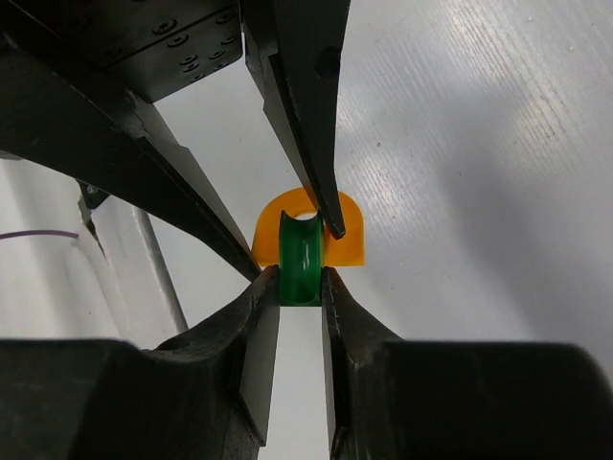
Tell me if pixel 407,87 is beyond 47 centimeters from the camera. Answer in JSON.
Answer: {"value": false}
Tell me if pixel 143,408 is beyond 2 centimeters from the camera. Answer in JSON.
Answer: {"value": true}
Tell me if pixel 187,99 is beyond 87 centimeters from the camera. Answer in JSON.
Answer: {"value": false}
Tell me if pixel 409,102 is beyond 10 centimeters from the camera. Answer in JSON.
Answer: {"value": true}
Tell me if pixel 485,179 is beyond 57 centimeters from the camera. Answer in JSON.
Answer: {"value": false}
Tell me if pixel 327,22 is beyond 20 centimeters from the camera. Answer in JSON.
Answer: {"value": false}
